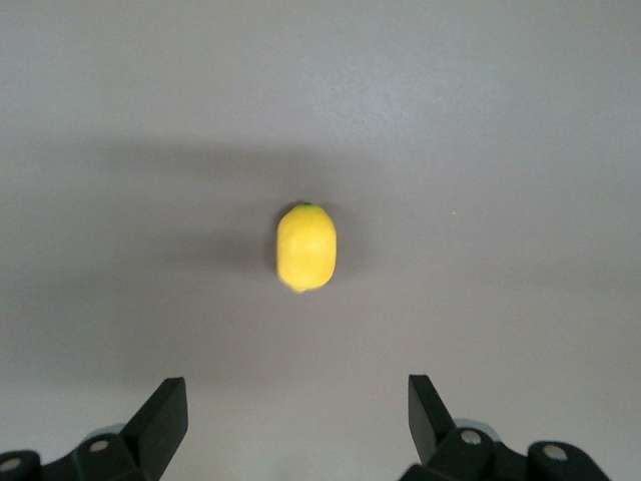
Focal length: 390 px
> Would the lemon located at <307, 248> go between two walls 4 centimetres apart?
a: Yes
b: No
b
> longest dimension the lemon located at <307, 248>
a: 8.5 centimetres
b: 4.1 centimetres
c: 2.0 centimetres
d: 17.6 centimetres
a
